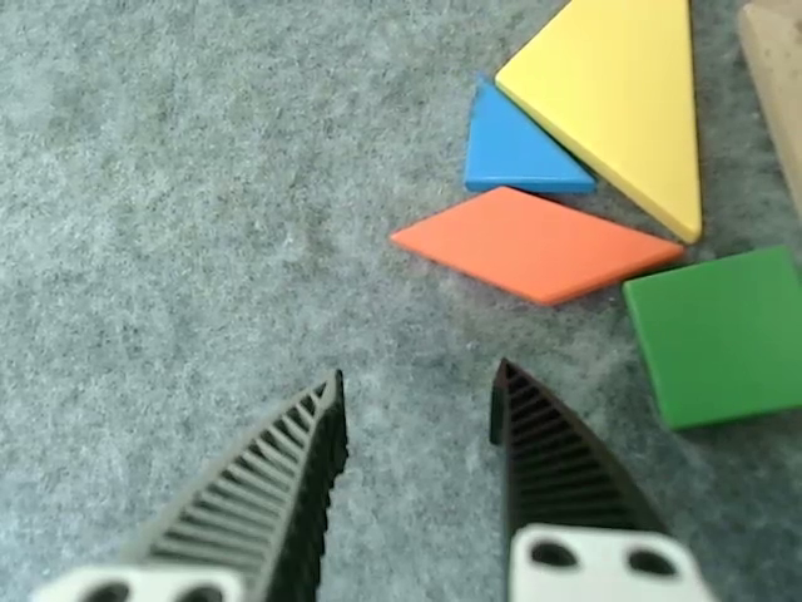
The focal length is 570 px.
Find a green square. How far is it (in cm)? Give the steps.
Position in the image: (721, 331)
Endpoints: (707, 262), (743, 416)
Size in the image = √((743 - 707)² + (416 - 262)²) = 158 px
Real size ≈ 3.2 cm
Depth = focal length · real size / size in the image = 570 · 3.2 / 158 = 11.5 cm
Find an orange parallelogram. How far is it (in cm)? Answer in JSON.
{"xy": [539, 245], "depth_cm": 13.5}
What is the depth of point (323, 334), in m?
0.16
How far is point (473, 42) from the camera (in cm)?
16.3
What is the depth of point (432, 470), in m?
0.15
